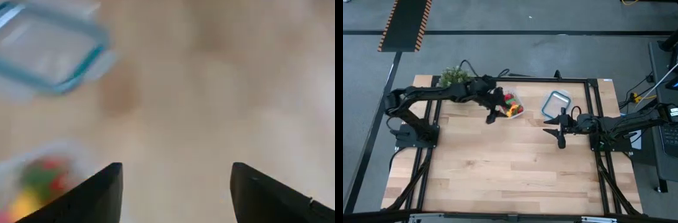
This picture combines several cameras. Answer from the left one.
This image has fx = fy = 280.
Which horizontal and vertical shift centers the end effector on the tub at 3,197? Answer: left 5.9 inches; down 3.8 inches
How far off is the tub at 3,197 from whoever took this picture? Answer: 10.3 inches
